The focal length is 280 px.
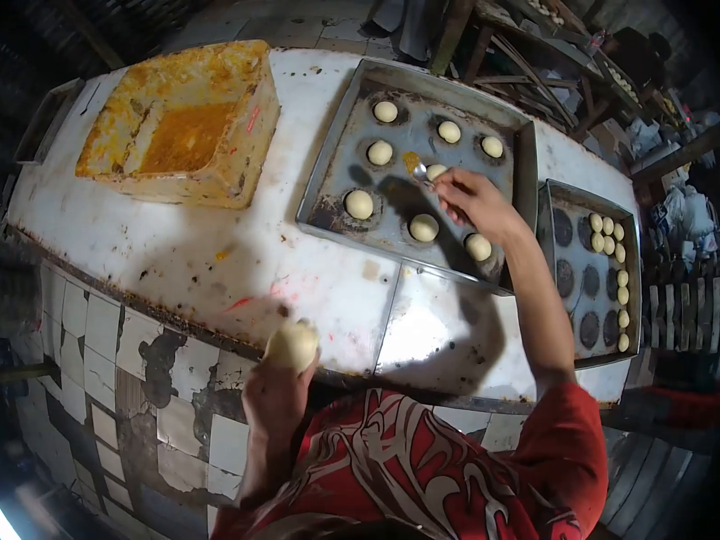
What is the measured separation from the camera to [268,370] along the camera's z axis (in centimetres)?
29.1

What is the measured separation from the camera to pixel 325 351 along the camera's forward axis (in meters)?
0.463

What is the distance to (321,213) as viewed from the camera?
0.485m

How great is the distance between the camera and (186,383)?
122.4 cm

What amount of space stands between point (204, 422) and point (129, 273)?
122.0cm

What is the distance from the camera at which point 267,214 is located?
48.6 centimetres

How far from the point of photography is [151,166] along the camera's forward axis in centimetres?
46.2

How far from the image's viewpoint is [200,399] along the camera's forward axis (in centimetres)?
122.7

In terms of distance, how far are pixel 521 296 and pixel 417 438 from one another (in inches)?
8.96

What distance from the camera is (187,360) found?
125.4 cm

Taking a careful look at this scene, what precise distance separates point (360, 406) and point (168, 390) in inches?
56.24

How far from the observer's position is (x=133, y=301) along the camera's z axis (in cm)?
44.5

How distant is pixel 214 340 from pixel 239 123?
1.282 feet

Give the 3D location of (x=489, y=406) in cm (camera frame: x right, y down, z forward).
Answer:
(27.8, 28.3, 48.4)

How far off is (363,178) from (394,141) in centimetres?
11.1

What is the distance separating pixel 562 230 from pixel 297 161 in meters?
0.618

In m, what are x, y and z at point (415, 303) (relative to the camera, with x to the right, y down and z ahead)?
(0.100, 0.059, 0.486)

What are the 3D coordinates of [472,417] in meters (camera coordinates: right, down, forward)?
(0.633, 0.800, 1.273)
